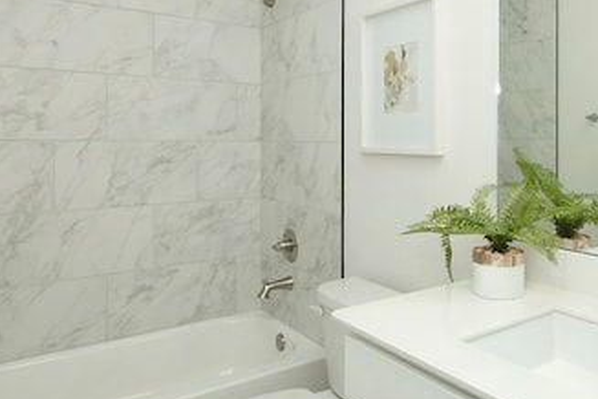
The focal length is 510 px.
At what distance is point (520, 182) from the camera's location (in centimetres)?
129

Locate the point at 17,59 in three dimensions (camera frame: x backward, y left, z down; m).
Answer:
(-2.23, 1.07, -0.56)

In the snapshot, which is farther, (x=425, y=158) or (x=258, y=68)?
(x=258, y=68)

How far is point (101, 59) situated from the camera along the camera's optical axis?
2.35 metres

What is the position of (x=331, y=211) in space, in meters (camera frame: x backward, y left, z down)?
(-2.12, -0.15, 0.05)

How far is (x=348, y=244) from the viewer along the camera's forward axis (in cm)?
204

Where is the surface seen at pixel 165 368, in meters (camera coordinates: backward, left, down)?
(-2.49, 0.56, 0.74)

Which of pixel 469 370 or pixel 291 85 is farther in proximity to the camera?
pixel 291 85

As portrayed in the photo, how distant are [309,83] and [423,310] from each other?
1.35 metres

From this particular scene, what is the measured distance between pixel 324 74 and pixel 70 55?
1049mm

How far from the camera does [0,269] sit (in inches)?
89.8

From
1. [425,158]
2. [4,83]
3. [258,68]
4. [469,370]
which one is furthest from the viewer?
[258,68]

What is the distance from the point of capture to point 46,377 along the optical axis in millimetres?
2300

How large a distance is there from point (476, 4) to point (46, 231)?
6.26 ft

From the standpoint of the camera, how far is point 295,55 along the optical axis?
7.66ft

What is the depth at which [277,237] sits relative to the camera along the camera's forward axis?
256 cm

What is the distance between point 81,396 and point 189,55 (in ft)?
4.98

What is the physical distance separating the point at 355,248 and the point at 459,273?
552mm

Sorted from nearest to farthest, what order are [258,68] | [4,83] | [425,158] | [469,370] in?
[469,370] → [425,158] → [4,83] → [258,68]

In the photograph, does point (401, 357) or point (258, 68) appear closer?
point (401, 357)

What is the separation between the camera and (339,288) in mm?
1807

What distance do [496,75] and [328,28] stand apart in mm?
943

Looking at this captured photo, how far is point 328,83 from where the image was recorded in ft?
6.93
